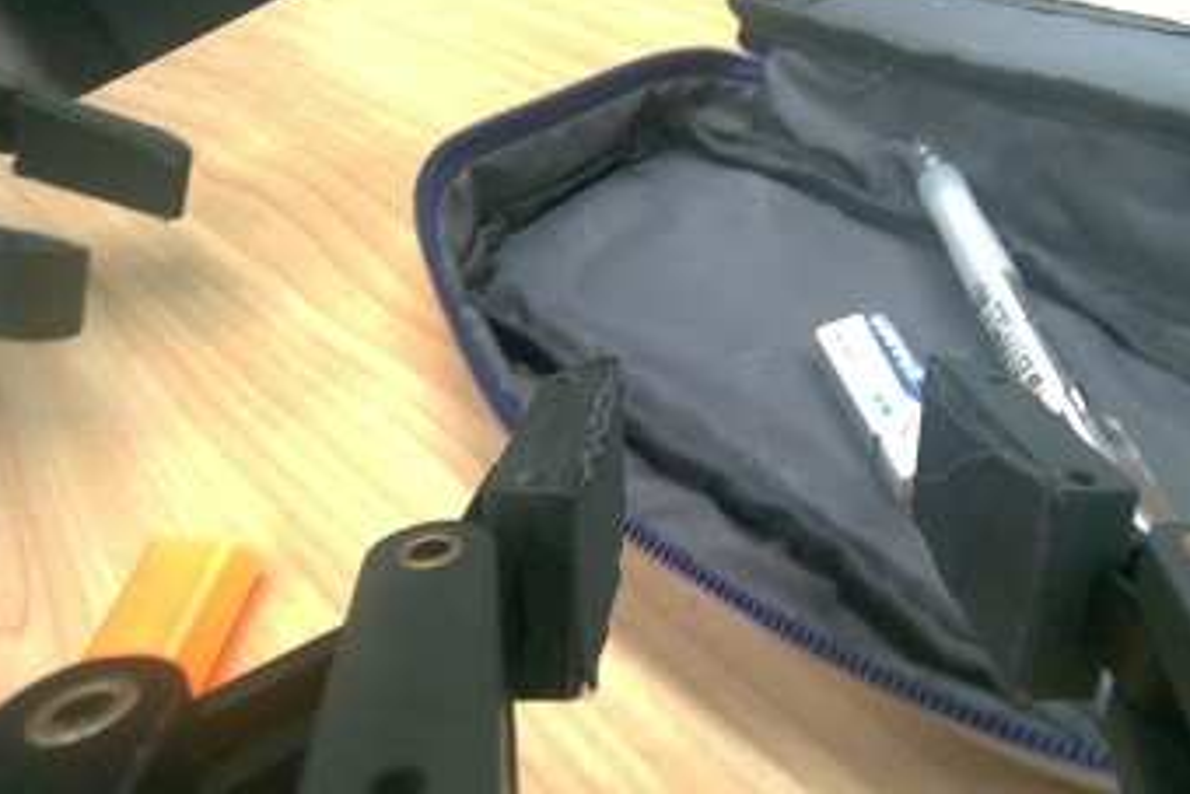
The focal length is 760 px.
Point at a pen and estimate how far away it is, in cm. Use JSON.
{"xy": [992, 278], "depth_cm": 17.3}
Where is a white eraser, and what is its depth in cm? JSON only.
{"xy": [873, 365], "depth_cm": 16.7}
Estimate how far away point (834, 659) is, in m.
0.113
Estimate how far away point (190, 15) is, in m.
0.927
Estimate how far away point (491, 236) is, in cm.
21.0
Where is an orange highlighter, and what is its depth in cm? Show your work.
Pixel: (173, 617)
Edges: (127, 584), (224, 632)
Size in the image = sqrt((224 - 127)^2 + (632 - 584)^2) = 108 px
Real size ≈ 2.3 cm
Distance from the camera = focal length * real size / size in the image = 760 * 2.3 / 108 = 16.2 cm
